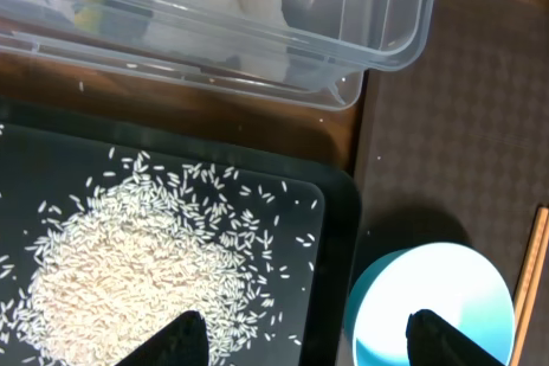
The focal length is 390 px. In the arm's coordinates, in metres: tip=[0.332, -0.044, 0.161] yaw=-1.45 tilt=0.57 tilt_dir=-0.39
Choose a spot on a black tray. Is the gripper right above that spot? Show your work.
Black tray: at (60, 141)
Going straight down, the gripper lands at: (228, 252)
Gap right in the image ≈ -0.099 m
Gap up in the image ≈ 0.068 m
Image right, in the arm's axes = (cos(yaw), sin(yaw)) = (cos(-1.45), sin(-1.45)) = (0.121, -0.993)
Image up, in the arm's axes = (-sin(yaw), cos(yaw)) = (0.993, 0.121)
Move = gap right · image right + gap up · image up = -0.099 · (0.121, -0.993) + 0.068 · (0.993, 0.121) = (0.056, 0.107) m
New position = tip + move = (0.332, -0.044) + (0.056, 0.107) = (0.388, 0.063) m
Distance to move = √(0.056² + 0.107²) = 0.121 m
Lined up (within 0.02 m)? 0.121 ≥ 0.02, so no
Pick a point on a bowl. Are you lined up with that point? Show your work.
Bowl: at (437, 276)
Going straight down, the gripper lands at: (228, 252)
Gap right in the image ≈ 0.148 m
Gap up in the image ≈ -0.020 m
Image right, in the arm's axes = (cos(yaw), sin(yaw)) = (cos(-1.45), sin(-1.45)) = (0.121, -0.993)
Image up, in the arm's axes = (-sin(yaw), cos(yaw)) = (0.993, 0.121)
Move = gap right · image right + gap up · image up = 0.148 · (0.121, -0.993) + (-0.020) · (0.993, 0.121) = (-0.002, -0.149) m
New position = tip + move = (0.332, -0.044) + (-0.002, -0.149) = (0.330, -0.193) m
Distance to move = √((-0.002)² + (-0.149)²) = 0.149 m
Lined up (within 0.02 m)? 0.149 ≥ 0.02, so no
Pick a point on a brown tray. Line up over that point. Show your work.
Brown tray: at (516, 124)
Going straight down, the gripper lands at: (228, 252)
Gap right in the image ≈ 0.238 m
Gap up in the image ≈ 0.100 m
Image right, in the arm's axes = (cos(yaw), sin(yaw)) = (cos(-1.45), sin(-1.45)) = (0.121, -0.993)
Image up, in the arm's axes = (-sin(yaw), cos(yaw)) = (0.993, 0.121)
Move = gap right · image right + gap up · image up = 0.238 · (0.121, -0.993) + 0.100 · (0.993, 0.121) = (0.128, -0.224) m
New position = tip + move = (0.332, -0.044) + (0.128, -0.224) = (0.460, -0.268) m
Distance to move = √(0.128² + (-0.224)²) = 0.258 m
Lined up to begin with (within 0.02 m)? 0.258 ≥ 0.02, so no
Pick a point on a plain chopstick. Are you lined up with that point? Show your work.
Plain chopstick: at (529, 300)
Going straight down, the gripper lands at: (228, 252)
Gap right in the image ≈ 0.250 m
Gap up in the image ≈ -0.047 m
Image right, in the arm's axes = (cos(yaw), sin(yaw)) = (cos(-1.45), sin(-1.45)) = (0.121, -0.993)
Image up, in the arm's axes = (-sin(yaw), cos(yaw)) = (0.993, 0.121)
Move = gap right · image right + gap up · image up = 0.250 · (0.121, -0.993) + (-0.047) · (0.993, 0.121) = (-0.016, -0.254) m
New position = tip + move = (0.332, -0.044) + (-0.016, -0.254) = (0.316, -0.298) m
Distance to move = √((-0.016)² + (-0.254)²) = 0.255 m
Lined up (within 0.02 m)? 0.255 ≥ 0.02, so no
